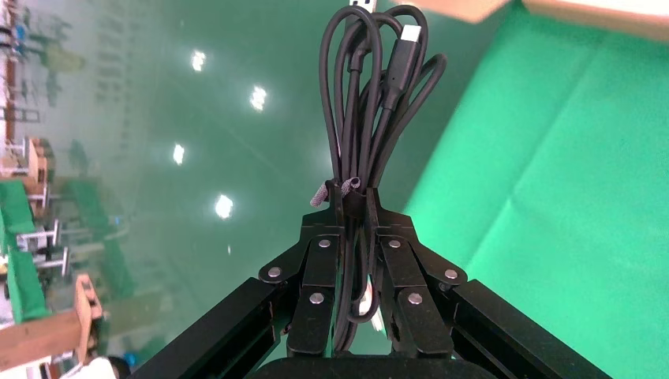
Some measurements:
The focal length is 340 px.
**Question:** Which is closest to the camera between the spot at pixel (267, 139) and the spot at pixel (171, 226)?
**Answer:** the spot at pixel (267, 139)

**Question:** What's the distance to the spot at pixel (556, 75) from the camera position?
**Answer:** 382 millimetres

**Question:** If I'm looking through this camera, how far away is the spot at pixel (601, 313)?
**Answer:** 371 millimetres

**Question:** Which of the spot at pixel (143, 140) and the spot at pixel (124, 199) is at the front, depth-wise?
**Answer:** the spot at pixel (143, 140)

